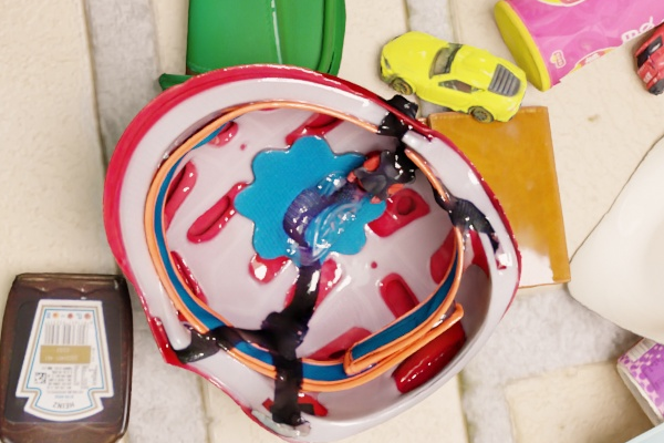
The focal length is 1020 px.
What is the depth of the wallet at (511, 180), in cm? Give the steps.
Edges: (522, 107), (546, 285)
Actual size ≈ 12.8 cm
Size in the image = √((546 − 522)² + (285 − 107)²) = 180 px
Depth = focal length × actual size ÷ size in the image = 1020 × 12.8 ÷ 180 = 72.5 cm
